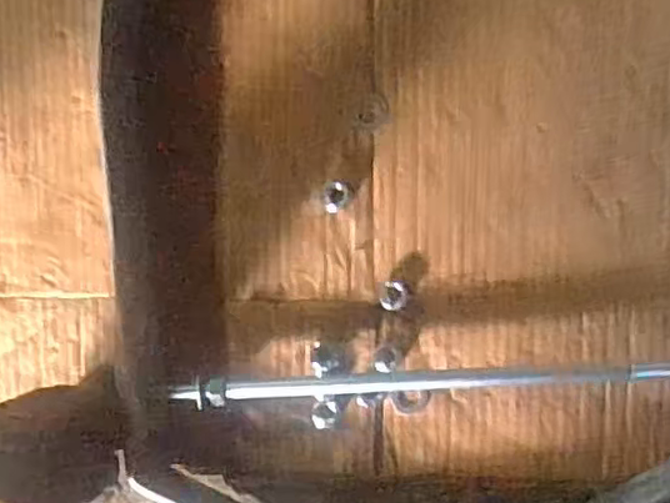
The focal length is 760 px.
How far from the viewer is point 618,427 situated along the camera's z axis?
1.582 feet

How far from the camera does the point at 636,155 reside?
482 mm

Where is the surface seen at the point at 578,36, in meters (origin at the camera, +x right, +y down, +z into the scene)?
(0.154, -0.133, 0.494)

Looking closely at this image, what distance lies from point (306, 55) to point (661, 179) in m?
0.241

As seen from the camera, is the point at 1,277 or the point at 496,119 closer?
the point at 496,119

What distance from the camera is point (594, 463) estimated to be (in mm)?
484

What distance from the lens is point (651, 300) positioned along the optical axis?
478mm

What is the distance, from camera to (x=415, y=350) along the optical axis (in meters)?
0.505

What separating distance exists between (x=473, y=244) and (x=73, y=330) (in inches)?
11.36

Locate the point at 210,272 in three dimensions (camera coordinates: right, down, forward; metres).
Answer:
(-0.084, 0.016, 0.528)

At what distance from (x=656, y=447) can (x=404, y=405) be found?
6.68 inches

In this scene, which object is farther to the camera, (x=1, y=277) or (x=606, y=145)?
(x=1, y=277)

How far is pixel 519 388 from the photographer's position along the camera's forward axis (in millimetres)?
492

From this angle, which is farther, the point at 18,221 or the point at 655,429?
the point at 18,221

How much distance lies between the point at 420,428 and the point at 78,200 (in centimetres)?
28.4

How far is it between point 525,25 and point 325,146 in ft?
0.484

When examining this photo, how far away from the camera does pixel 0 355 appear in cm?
56.4

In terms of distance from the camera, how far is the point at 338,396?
51.0cm

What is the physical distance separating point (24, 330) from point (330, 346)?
0.224 metres

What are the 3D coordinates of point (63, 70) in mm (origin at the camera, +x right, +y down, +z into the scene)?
(-183, -120, 554)

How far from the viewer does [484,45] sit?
19.81 inches
